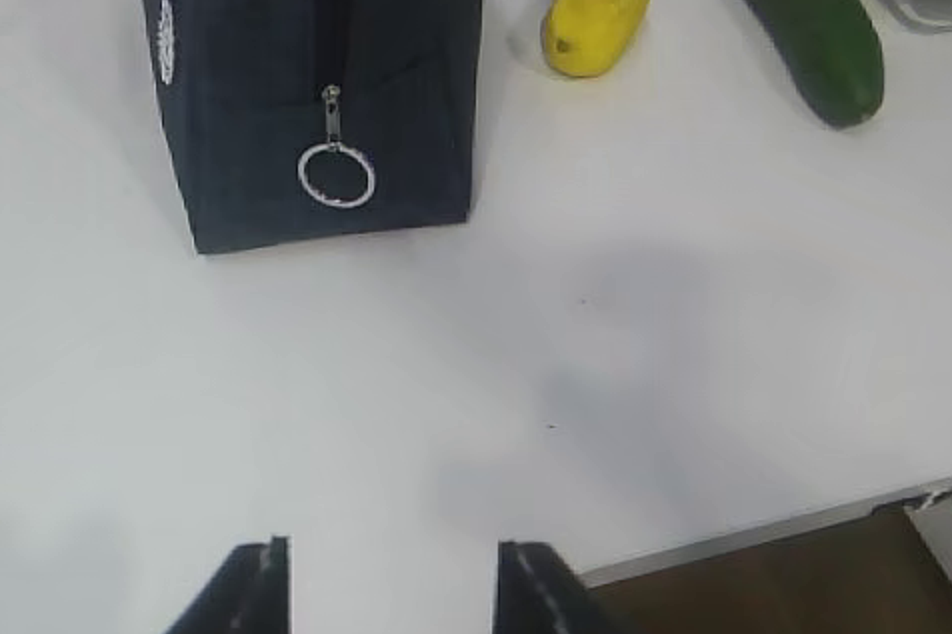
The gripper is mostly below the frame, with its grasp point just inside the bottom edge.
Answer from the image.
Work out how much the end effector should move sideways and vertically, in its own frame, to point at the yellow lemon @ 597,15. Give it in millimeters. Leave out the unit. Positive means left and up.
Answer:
[-101, 55]
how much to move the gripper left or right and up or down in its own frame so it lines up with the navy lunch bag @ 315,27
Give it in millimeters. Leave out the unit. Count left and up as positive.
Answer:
[24, 57]
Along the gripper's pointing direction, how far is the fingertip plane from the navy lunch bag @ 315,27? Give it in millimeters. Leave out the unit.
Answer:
250
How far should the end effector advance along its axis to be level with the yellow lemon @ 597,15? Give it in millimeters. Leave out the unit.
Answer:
395
